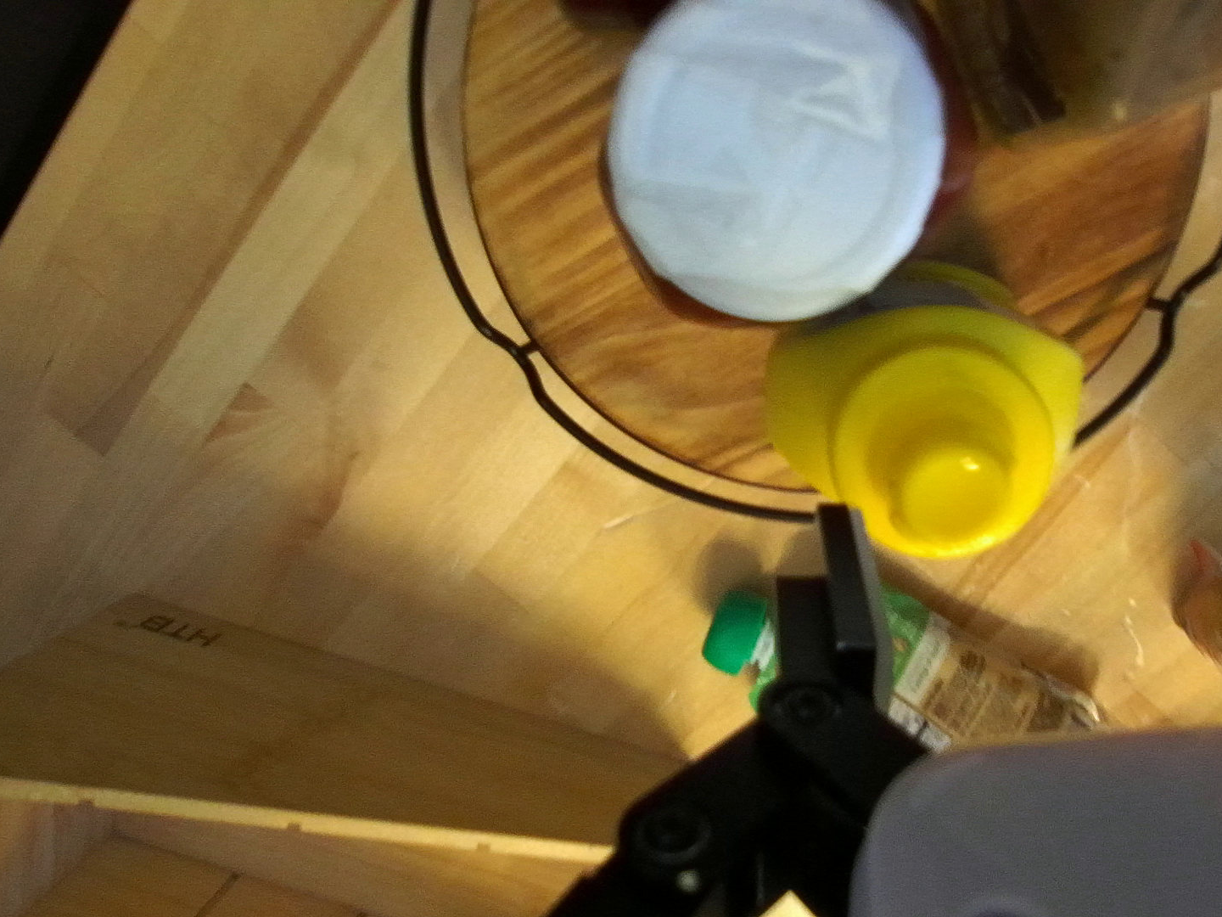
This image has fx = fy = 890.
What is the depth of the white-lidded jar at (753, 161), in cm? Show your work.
Real span ≈ 5.4 cm
Edges: (608, 161), (944, 161)
Apparent span = 944 - 608 = 336 px
Distance = focal length * real span / apparent span = 890 * 5.4 / 336 = 14.3 cm
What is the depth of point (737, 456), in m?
0.309
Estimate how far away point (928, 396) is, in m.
0.159
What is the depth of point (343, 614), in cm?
37.2
